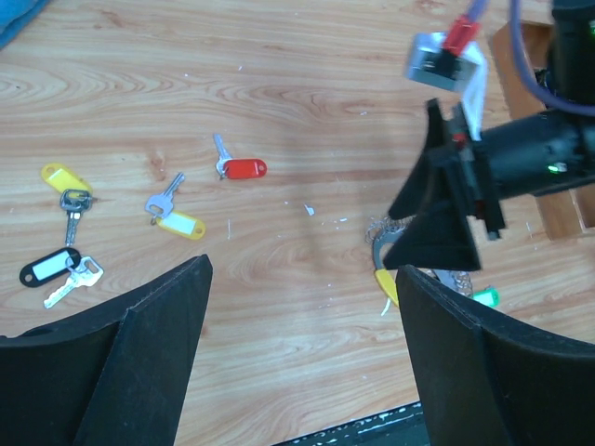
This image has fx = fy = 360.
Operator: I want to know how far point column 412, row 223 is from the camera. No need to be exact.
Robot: approx. 0.28 metres
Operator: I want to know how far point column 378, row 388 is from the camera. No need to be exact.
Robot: approx. 0.38 metres
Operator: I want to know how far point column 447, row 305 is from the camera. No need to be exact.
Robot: approx. 0.10 metres
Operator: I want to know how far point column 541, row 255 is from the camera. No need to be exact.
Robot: approx. 0.51 metres
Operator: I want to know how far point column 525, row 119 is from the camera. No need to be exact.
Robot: approx. 0.26 metres
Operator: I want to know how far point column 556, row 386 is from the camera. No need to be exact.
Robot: approx. 0.06 metres
